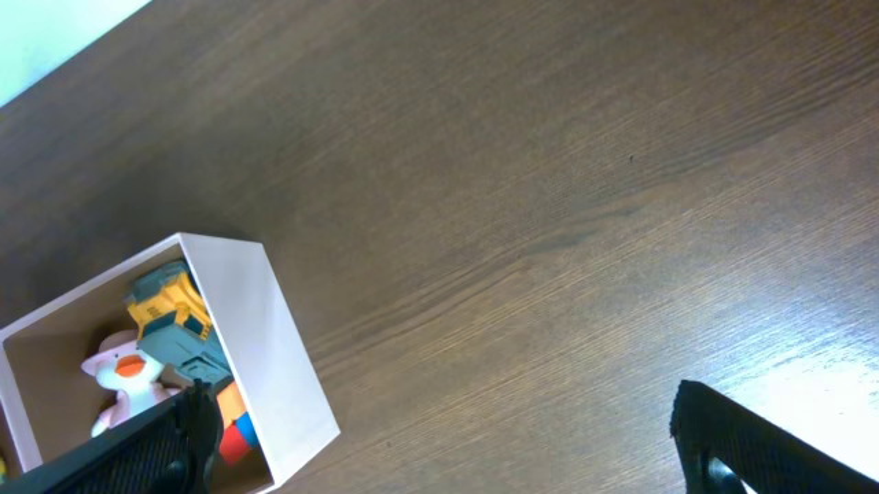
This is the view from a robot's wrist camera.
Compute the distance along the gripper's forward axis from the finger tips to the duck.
22.1 cm
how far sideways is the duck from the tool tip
Left 26.4 cm
